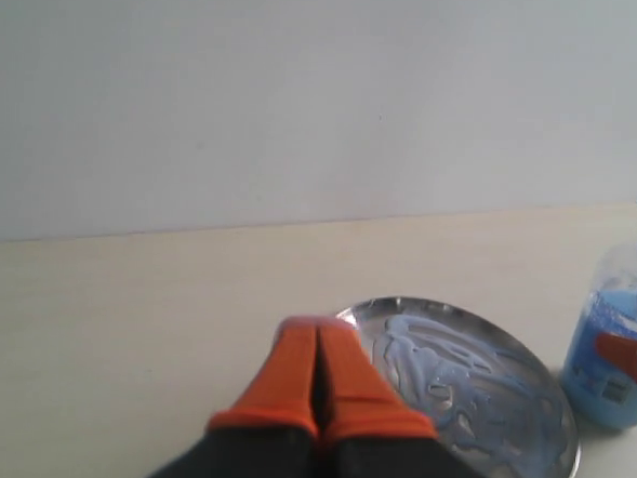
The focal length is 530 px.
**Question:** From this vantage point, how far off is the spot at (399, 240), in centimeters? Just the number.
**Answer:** 75.0

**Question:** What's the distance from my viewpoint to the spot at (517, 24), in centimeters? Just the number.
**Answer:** 67.0

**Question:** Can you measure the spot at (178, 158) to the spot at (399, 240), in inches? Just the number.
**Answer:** 12.6

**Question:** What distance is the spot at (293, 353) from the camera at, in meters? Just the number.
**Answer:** 0.100

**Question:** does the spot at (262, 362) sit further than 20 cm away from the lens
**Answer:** Yes.

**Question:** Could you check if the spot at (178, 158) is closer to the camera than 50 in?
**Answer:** Yes.

